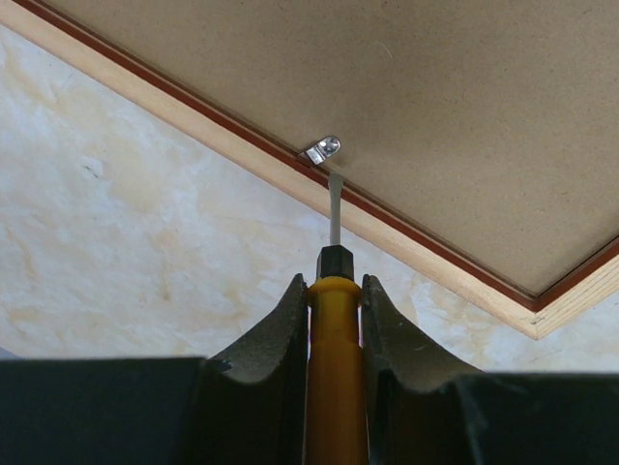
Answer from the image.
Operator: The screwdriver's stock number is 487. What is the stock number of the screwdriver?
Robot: 487
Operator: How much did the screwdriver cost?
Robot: Can't tell from the photo.
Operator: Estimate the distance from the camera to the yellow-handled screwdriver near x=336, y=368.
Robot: about 4.1 inches
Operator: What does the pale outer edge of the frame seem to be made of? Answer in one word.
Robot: Wood
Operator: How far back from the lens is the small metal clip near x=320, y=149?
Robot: about 7.3 inches
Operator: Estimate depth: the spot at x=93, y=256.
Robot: about 12.5 inches
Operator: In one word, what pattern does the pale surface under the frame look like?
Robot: Marble
